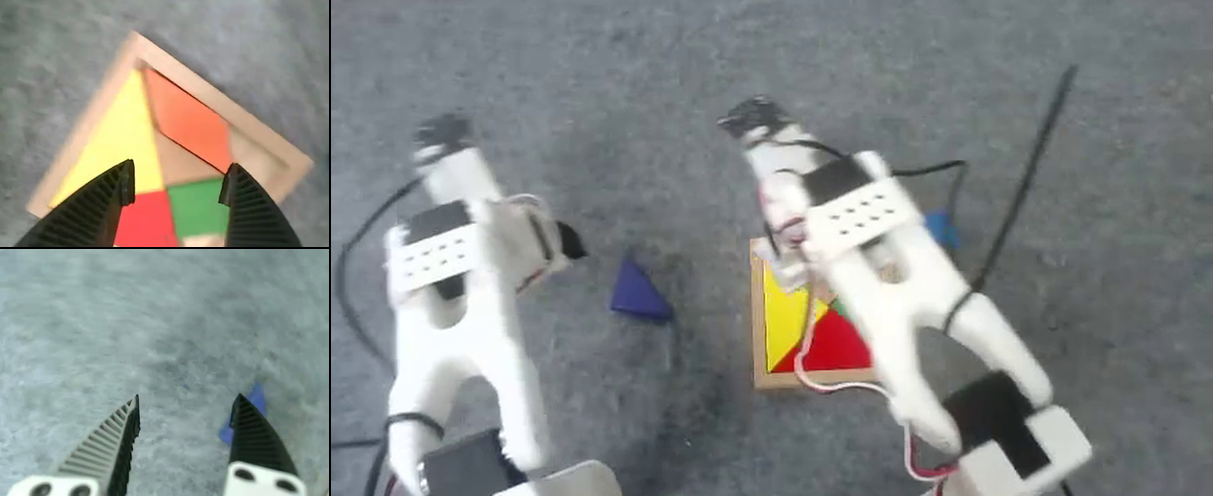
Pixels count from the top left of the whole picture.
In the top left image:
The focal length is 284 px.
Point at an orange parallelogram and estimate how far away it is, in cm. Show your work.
Position in the image: (189, 121)
Edges: (172, 139), (198, 101)
Span in pixels = √((198 − 172)² + (139 − 101)²) = 46 px
Real span ≈ 2.6 cm
Distance = focal length × real span / span in pixels = 284 × 2.6 / 46 = 16.1 cm
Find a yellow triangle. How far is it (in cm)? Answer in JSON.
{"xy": [117, 136], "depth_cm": 15.7}
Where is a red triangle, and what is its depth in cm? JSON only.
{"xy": [143, 231], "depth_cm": 17.4}
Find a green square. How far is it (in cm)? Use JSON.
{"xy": [196, 208], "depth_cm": 16.9}
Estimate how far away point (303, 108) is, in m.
0.164
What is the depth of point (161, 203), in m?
0.169
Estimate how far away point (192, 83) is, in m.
0.150
